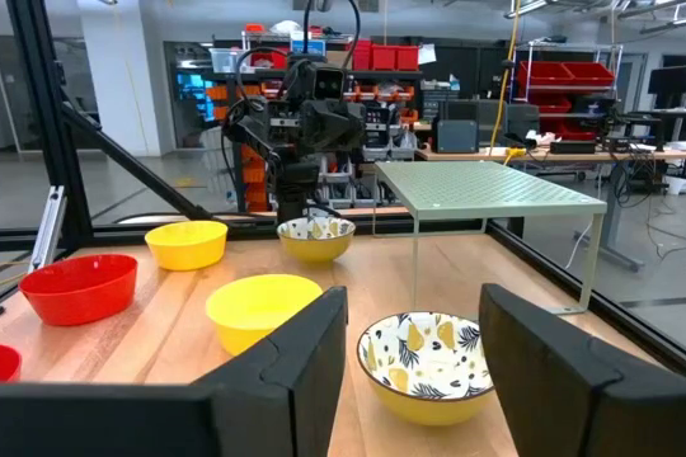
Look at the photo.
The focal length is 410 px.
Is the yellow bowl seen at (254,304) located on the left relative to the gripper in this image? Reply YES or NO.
YES
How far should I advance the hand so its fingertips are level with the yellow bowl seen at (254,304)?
32.2 cm
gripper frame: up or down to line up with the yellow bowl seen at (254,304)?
down
